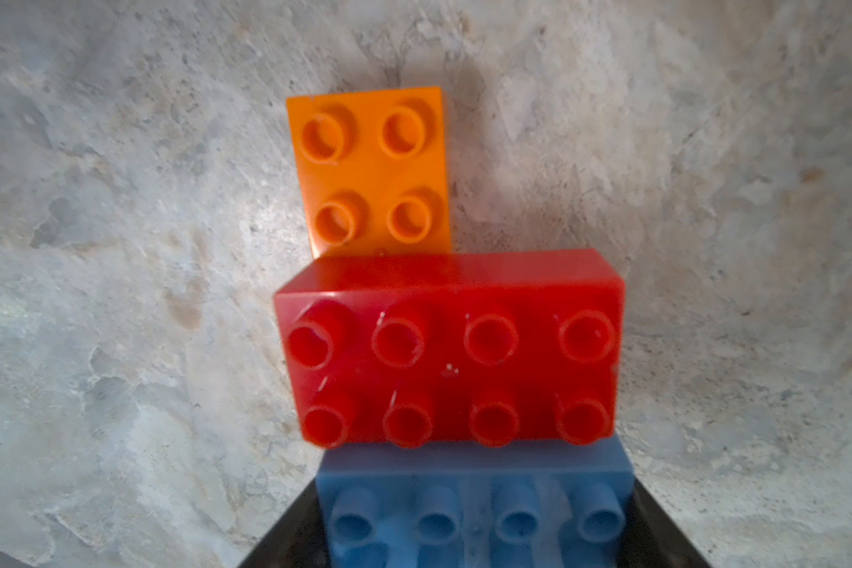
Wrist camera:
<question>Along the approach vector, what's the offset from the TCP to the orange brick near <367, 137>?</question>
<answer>Roughly 19 mm</answer>
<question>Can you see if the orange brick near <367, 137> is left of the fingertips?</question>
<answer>Yes</answer>
